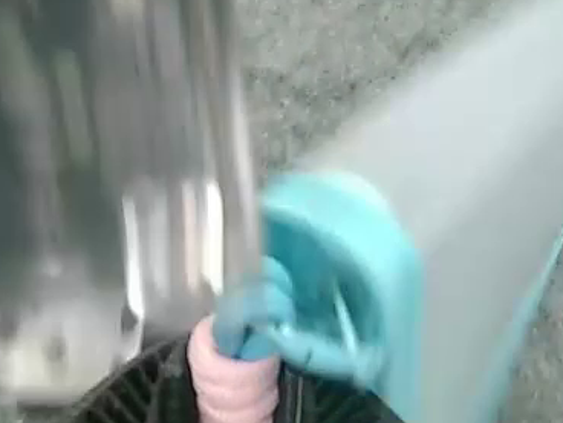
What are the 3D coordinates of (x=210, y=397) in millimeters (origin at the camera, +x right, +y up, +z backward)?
(-12, -31, -115)

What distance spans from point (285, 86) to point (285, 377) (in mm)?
190

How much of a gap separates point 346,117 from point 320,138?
1.5cm

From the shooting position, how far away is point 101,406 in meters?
0.105

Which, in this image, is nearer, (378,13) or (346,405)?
(346,405)

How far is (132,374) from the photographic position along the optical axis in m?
0.115

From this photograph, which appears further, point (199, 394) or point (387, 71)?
point (387, 71)

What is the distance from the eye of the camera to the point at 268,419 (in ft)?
0.394

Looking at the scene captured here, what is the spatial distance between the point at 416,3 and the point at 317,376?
23.3cm

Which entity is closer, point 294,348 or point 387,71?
point 294,348

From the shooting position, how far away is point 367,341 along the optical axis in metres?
0.112

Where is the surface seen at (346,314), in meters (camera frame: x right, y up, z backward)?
(0.011, -0.017, -0.111)

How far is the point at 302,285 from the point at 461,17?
9.30 inches

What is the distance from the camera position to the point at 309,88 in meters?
0.291

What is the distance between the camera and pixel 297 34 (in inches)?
11.58

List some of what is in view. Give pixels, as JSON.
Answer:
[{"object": "light blue pouch", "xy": [497, 173]}]

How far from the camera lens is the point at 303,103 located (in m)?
0.289

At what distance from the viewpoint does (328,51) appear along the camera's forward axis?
0.971ft
